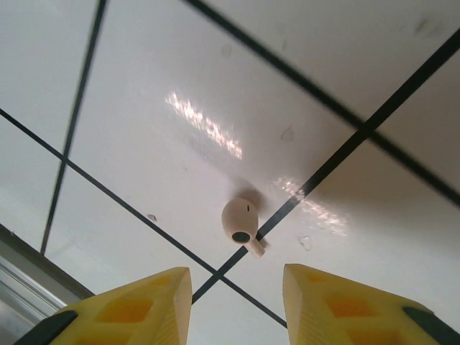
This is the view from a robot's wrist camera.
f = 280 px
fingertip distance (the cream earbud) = 2 centimeters
